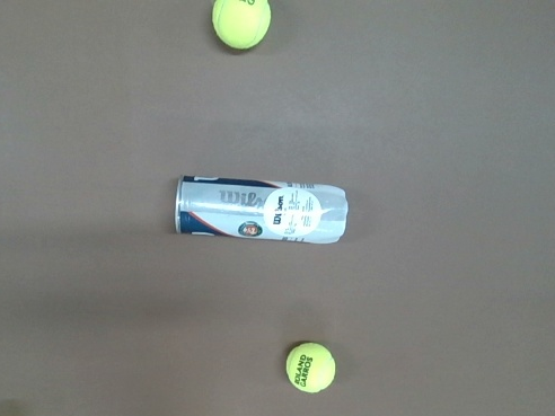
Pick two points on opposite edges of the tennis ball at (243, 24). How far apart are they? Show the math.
Physical span: about 6.4 cm
Edge pixels: (213, 24), (269, 24)
Span in pixels = 269 - 213 = 56 px
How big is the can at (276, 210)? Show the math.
Physical span: about 20.9 cm
Edge pixels: (177, 204), (347, 215)
Span in pixels = sqrt((347 - 177)^2 + (215 - 204)^2) = 170 px
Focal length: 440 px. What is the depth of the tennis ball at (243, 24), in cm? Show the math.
Depth = focal length * physical span / span in pixels = 440 * 6.4 / 56 = 50.3 cm
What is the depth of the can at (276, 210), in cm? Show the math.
Depth = focal length * physical span / span in pixels = 440 * 20.9 / 170 = 54.1 cm
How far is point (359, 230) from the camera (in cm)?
60.4
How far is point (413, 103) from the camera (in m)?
0.562
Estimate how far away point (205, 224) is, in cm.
53.9
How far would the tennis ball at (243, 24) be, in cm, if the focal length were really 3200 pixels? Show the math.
Depth = focal length * physical span / span in pixels = 3200 * 6.4 / 56 = 365.7 cm
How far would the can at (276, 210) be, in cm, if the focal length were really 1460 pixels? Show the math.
Depth = focal length * physical span / span in pixels = 1460 * 20.9 / 170 = 179.5 cm
